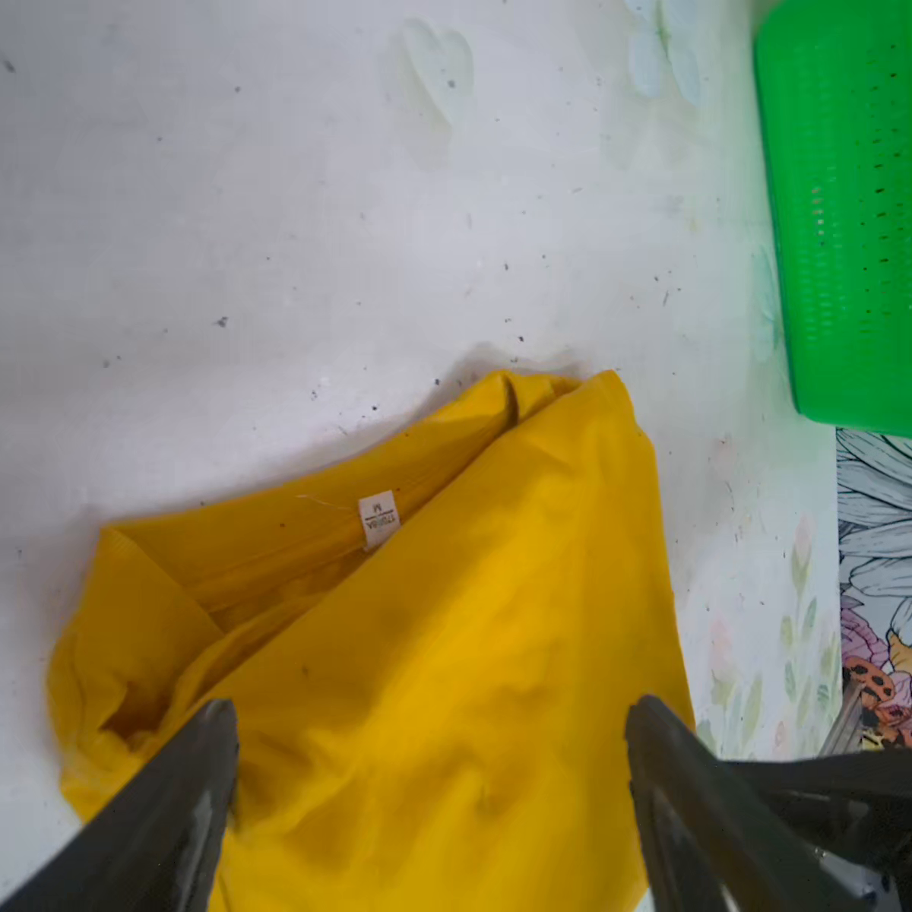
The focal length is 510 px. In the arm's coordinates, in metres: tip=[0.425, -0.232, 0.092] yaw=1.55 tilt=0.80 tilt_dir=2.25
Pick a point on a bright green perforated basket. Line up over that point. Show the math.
Bright green perforated basket: at (866, 68)
Going straight down, the gripper lands at: (304, 648)
Gap right in the image ≈ 0.352 m
Gap up in the image ≈ 0.271 m
Image right, in the arm's axes = (cos(yaw), sin(yaw)) = (cos(1.55), sin(1.55)) = (0.021, 1.000)
Image up, in the arm's axes = (-sin(yaw), cos(yaw)) = (-1.000, 0.021)
Move = gap right · image right + gap up · image up = 0.352 · (0.021, 1.000) + 0.271 · (-1.000, 0.021) = (-0.264, 0.358) m
Goal = tip + move = (0.425, -0.232) + (-0.264, 0.358) = (0.161, 0.126) m
Length of the move = √((-0.264)² + 0.358²) = 0.445 m
Lined up before moving (within 0.02 m)? 0.445 ≥ 0.02, so no
